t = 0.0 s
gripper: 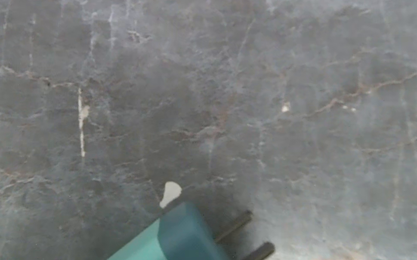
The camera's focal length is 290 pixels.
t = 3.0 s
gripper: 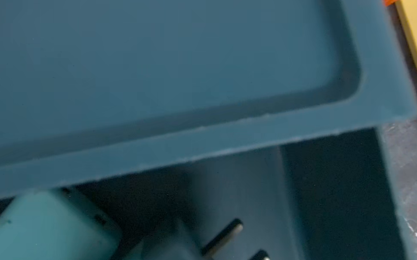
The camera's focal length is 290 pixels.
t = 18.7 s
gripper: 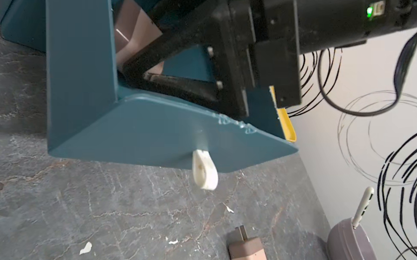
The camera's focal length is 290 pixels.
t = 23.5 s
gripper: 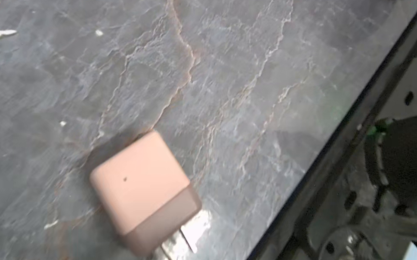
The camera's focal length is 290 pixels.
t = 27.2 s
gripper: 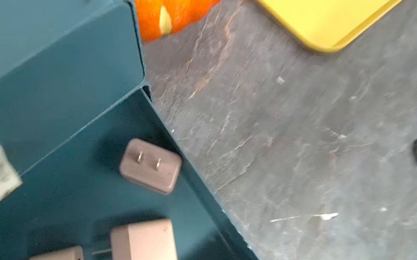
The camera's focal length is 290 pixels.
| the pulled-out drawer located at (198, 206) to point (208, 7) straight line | 20.7 centimetres |
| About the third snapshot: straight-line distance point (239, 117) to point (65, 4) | 11.4 centimetres |
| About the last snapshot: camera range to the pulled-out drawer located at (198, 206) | 23.9 centimetres |
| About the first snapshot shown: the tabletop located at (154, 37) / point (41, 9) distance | 4.7 centimetres |
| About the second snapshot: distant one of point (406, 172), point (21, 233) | Point (406, 172) |
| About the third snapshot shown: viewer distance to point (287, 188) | 59.9 centimetres |
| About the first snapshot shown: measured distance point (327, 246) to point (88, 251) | 9.5 centimetres |
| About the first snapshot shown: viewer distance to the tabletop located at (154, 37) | 11.2 centimetres |
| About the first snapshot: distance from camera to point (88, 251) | 11.1 centimetres |
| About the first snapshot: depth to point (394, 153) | 12.8 centimetres |
